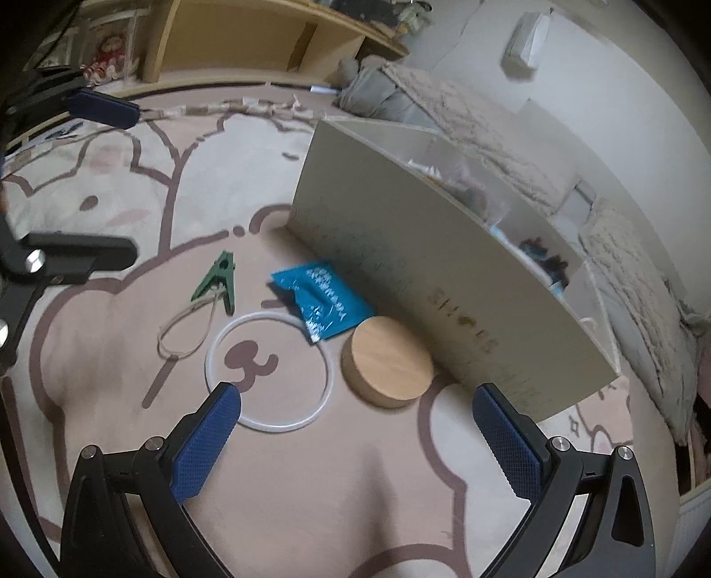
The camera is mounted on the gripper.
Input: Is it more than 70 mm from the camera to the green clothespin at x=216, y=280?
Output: Yes.
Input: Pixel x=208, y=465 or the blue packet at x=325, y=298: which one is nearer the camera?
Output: Pixel x=208, y=465 is in front.
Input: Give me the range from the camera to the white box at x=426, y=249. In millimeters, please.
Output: About 177 mm from the camera.
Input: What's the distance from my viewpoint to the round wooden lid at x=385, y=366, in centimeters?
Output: Around 17.5 cm.
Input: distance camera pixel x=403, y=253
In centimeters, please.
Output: Pixel x=403, y=253 sits about 19.0 cm away.
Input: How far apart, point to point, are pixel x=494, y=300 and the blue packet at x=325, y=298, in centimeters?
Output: Best guess: 11.5 cm.
